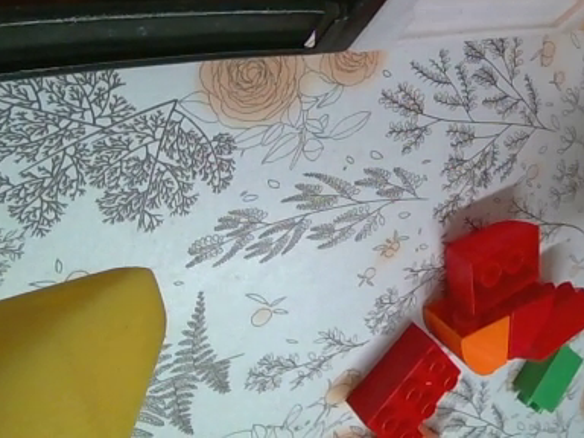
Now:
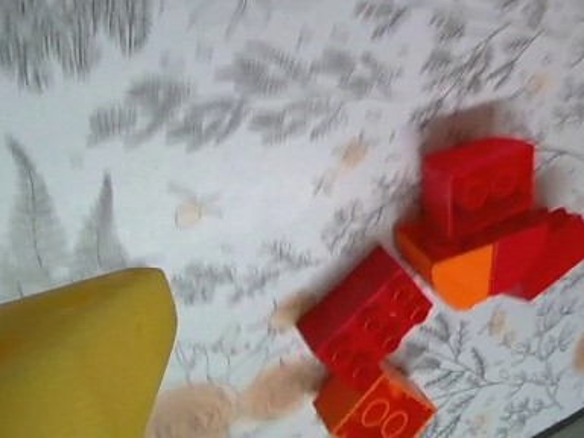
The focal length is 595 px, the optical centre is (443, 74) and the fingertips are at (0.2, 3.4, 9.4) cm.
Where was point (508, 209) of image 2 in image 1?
[519, 283]
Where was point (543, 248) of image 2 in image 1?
[550, 316]
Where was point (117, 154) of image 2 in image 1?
[208, 271]
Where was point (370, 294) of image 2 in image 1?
[409, 368]
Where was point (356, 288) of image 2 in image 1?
[396, 363]
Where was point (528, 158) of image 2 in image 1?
[534, 239]
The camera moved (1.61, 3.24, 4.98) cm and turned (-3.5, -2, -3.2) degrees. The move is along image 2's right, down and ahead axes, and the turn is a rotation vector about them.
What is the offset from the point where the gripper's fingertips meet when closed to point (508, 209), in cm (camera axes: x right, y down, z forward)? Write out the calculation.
Same point in image 1: (519, 283)
Lens distortion: small
Without the rotation = (519, 283) rotated by (3.5, 2, 3.2) degrees = (528, 248)
Parallax in y = 248 - 209 = 39 px
Pixels from centre = 248 - 74 = 174 px
Depth = (focal length * move down - pixels from centre * move ahead) / parallax = (595 * 3.24 - 174 * 4.98) / 39 = (1927.8 - 866.52) / 39 = 1061.28 / 39 = 27.2 cm
Right of the camera = (x - centre x) * depth / focal length = (508 - 443) * 27.2 / 595 = 3.0 cm
Down from the camera = (y - centre y) * depth / focal length = (209 - 74) * 27.2 / 595 = 6.2 cm
From the fingertips = (right, down, depth) - fingertips = (3.0, 6.2, 27.2) - (0.2, 3.4, 9.4) = (2.8, 2.8, 17.8) cm
Would closing now pinch that exact spot? no
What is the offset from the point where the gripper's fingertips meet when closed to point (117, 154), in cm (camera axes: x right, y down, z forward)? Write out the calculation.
Same point in image 1: (208, 271)
Lens distortion: small
Without the rotation = (208, 271) rotated by (3.5, 2, 3.2) degrees = (226, 217)
Parallax in x = 226 - 117 = 109 px
Pixels from centre = 226 - 443 = -217 px
Depth = (focal length * move right - pixels from centre * move ahead) / parallax = (595 * 1.61 - (-217) * 4.98) / 109 = (957.95 - (-1080.66)) / 109 = 2038.61 / 109 = 18.7 cm
Right of the camera = (x - centre x) * depth / focal length = (117 - 443) * 18.7 / 595 = -10.2 cm
Down from the camera = (y - centre y) * depth / focal length = (154 - 74) * 18.7 / 595 = 2.5 cm
From the fingertips = (right, down, depth) - fingertips = (-10.2, 2.5, 18.7) - (0.2, 3.4, 9.4) = (-10.4, -0.9, 9.3) cm
Would closing now pinch that exact spot? no
